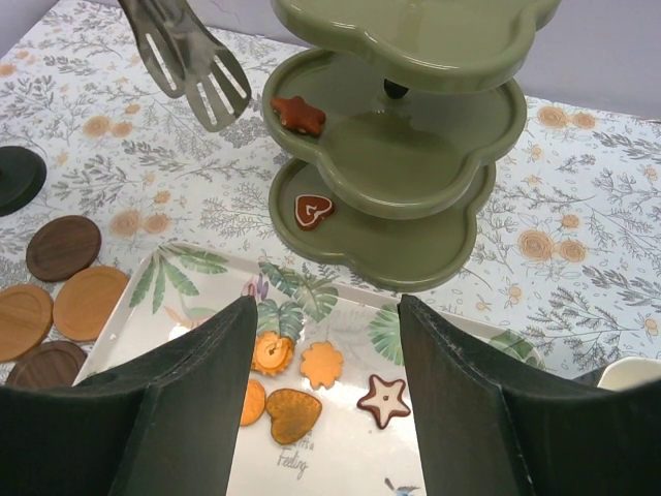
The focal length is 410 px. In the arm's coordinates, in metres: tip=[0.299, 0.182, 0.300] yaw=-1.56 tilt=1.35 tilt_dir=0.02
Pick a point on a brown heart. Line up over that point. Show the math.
Brown heart: pixel (294, 410)
Where the gripper would land: (348, 402)
Gap right in the picture ≈ -0.050 m
Gap up in the picture ≈ -0.009 m
Picture right, in the arm's axes = (cos(yaw), sin(yaw)) = (cos(-1.56), sin(-1.56)) = (0.011, -1.000)
Picture up, in the arm's axes = (-sin(yaw), cos(yaw)) = (1.000, 0.011)
Move = gap right × picture right + gap up × picture up = -0.050 × (0.011, -1.000) + (-0.009) × (1.000, 0.011) = (-0.010, 0.050) m
New position = tip + move = (0.299, 0.182) + (-0.010, 0.050) = (0.289, 0.232) m
Distance to move = √((-0.010)² + 0.050²) = 0.051 m
Lined up before moving (within 0.02 m)? 0.051 ≥ 0.02, so no
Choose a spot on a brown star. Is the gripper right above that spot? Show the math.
Brown star: pixel (302, 118)
Where the gripper would land: (348, 402)
Gap right in the picture ≈ -0.032 m
Gap up in the picture ≈ 0.212 m
Picture right, in the arm's axes = (cos(yaw), sin(yaw)) = (cos(-1.56), sin(-1.56)) = (0.011, -1.000)
Picture up, in the arm's axes = (-sin(yaw), cos(yaw)) = (1.000, 0.011)
Move = gap right × picture right + gap up × picture up = -0.032 × (0.011, -1.000) + 0.212 × (1.000, 0.011) = (0.212, 0.034) m
New position = tip + move = (0.299, 0.182) + (0.212, 0.034) = (0.511, 0.216) m
Distance to move = √(0.212² + 0.034²) = 0.215 m
Lined up (within 0.02 m)? 0.215 ≥ 0.02, so no
